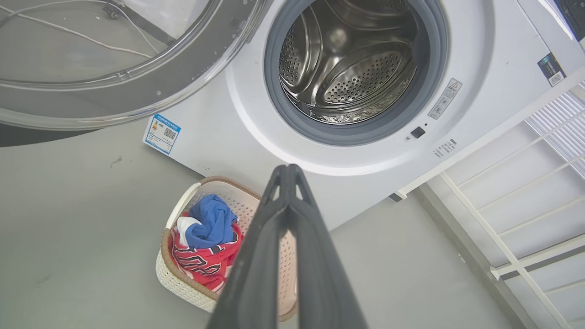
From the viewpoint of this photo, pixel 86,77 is 9.5 inches away.
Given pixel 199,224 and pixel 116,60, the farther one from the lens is pixel 199,224.
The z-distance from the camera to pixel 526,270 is 54.3 inches.
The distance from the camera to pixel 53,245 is 15.2 inches.
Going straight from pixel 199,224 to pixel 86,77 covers 10.5 inches.
